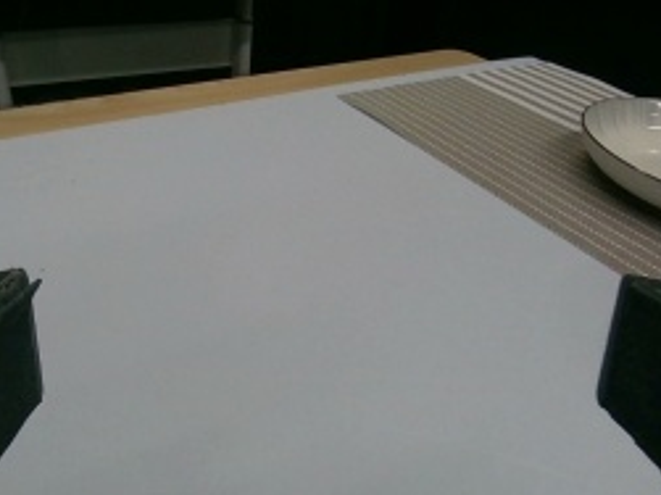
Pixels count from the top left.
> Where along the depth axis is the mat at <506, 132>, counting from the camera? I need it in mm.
483
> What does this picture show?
A gripper's two dark jaws are held apart over a table with a plain pale covering, with a light-coloured dish on a striped mat at the right.
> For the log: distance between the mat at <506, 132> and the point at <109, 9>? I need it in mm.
1411
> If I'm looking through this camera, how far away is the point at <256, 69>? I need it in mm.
1855
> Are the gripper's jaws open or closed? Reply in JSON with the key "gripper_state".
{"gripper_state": "open"}
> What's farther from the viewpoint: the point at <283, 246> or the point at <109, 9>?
point at <109, 9>
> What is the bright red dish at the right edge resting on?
The dish is off-white with a dark rim, not bright red, and it rests on a striped beige-brown mat.
